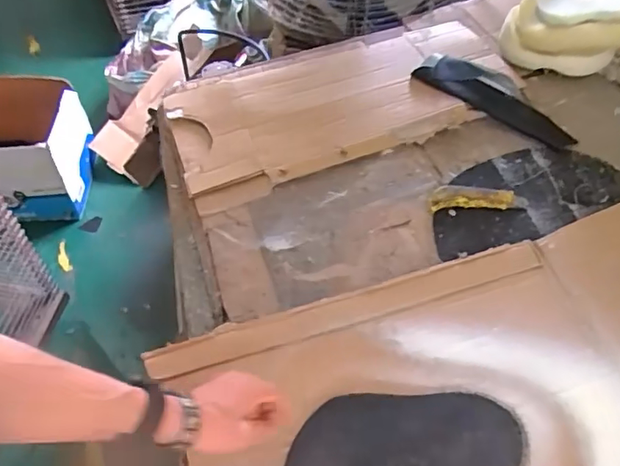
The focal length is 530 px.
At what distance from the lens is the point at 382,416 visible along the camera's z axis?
0.647 m

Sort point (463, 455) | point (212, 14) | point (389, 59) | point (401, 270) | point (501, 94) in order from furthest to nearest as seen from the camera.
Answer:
point (212, 14) > point (389, 59) > point (501, 94) > point (401, 270) > point (463, 455)

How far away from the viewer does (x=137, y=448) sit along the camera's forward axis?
1.311 meters

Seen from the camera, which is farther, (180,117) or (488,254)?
(180,117)

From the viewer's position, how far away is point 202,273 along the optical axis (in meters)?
0.789

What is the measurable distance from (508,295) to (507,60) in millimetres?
505

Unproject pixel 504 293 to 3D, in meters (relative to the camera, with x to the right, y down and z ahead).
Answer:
(0.263, 0.081, 0.736)

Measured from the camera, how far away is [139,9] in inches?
94.49

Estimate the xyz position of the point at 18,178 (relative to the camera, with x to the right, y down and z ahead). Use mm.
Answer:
(-891, -167, 1581)

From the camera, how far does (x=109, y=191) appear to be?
6.261ft

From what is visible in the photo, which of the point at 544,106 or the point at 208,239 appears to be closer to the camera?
the point at 208,239

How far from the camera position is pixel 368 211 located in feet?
2.668

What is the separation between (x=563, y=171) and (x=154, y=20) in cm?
169.4

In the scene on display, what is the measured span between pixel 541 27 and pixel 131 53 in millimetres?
1609

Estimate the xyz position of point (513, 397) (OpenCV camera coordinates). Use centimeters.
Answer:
(24.3, 19.5, 65.3)

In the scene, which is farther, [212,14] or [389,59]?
[212,14]

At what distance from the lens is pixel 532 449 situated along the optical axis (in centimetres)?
62.0

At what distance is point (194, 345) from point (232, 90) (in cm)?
48.2

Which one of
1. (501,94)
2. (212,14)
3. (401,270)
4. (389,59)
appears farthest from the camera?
(212,14)

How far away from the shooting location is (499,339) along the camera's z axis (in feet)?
2.292

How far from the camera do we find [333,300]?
723 millimetres

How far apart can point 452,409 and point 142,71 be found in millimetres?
1737

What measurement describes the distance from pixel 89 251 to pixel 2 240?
44.9cm
